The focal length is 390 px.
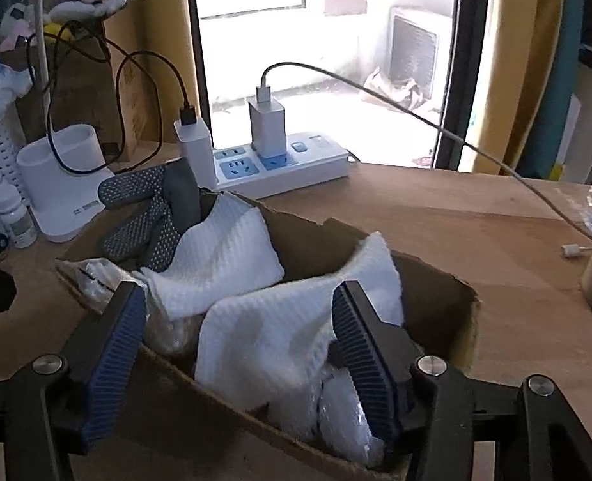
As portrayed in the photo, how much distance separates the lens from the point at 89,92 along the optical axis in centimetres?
37.4

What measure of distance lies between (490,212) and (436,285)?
0.19 m

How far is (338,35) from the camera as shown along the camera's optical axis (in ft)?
5.80

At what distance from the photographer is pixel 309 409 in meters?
0.19

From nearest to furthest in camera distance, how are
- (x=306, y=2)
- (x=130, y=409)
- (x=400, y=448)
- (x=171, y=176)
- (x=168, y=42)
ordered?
(x=400, y=448) < (x=130, y=409) < (x=171, y=176) < (x=168, y=42) < (x=306, y=2)

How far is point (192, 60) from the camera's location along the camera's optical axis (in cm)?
49.8

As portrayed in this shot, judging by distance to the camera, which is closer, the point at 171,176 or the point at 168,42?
the point at 171,176

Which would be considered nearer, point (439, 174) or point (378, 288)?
point (378, 288)

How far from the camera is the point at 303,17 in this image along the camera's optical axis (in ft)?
5.68

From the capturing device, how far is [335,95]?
6.924 feet

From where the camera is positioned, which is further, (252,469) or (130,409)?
(130,409)

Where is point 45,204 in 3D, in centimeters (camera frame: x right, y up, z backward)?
(-25.4, 3.0, -34.3)

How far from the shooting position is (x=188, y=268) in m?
0.26

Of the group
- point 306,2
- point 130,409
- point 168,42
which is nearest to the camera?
point 130,409

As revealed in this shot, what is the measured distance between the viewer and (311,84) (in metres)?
2.08

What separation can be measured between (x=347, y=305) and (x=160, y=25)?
474 mm

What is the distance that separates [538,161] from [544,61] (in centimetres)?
30.5

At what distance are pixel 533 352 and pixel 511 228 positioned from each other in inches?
5.70

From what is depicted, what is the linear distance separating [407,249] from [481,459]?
194 mm

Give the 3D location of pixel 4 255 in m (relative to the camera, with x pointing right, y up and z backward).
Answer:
(-0.289, -0.025, -0.317)

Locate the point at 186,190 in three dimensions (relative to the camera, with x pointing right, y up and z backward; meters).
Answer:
(-0.081, 0.037, -0.286)

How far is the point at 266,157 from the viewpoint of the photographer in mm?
401

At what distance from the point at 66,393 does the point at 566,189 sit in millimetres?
515
